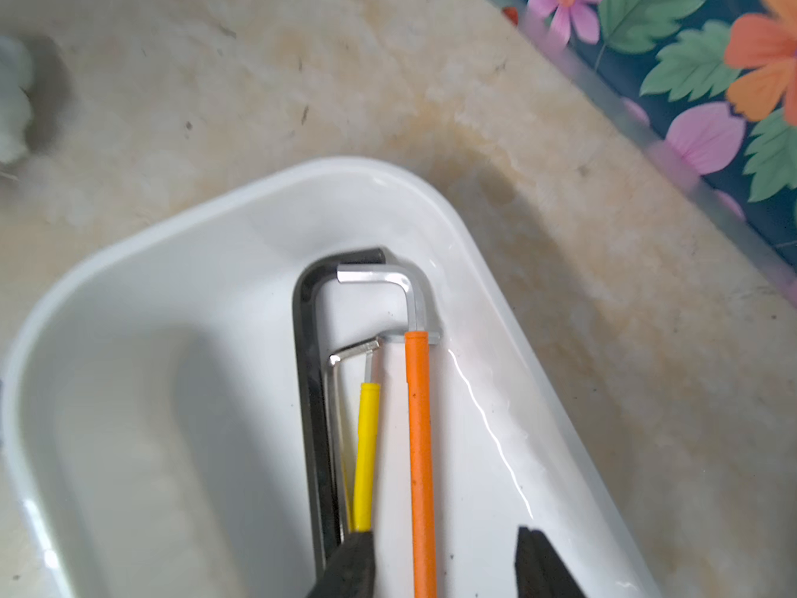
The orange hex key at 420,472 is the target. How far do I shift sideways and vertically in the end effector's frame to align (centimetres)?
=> Left by 0.4 centimetres, down by 5.0 centimetres.
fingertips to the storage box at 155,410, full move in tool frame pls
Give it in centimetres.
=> Left by 12.6 centimetres, down by 2.6 centimetres, forward by 8.4 centimetres.
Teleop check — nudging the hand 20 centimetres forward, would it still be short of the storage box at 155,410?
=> No.
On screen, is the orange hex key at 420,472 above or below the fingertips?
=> Above.
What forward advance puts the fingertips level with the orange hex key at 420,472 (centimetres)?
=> 7.5 centimetres.
